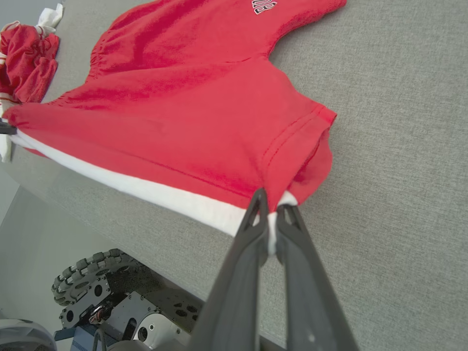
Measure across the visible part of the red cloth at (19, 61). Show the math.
Physical size ≈ 13.8 cm
Endpoints: (11, 101), (27, 25)
Apparent size = √((27 − 11)² + (101 − 25)²) = 78 px
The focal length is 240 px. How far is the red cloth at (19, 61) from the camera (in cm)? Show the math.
Distance from the camera = focal length × physical size / apparent size = 240 × 13.8 / 78 = 42.5 cm
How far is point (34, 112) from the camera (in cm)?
23.3
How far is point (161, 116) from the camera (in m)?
0.241
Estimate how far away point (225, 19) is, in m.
0.273
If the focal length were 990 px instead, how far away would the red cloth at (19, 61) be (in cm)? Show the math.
Distance from the camera = focal length × physical size / apparent size = 990 × 13.8 / 78 = 175.2 cm
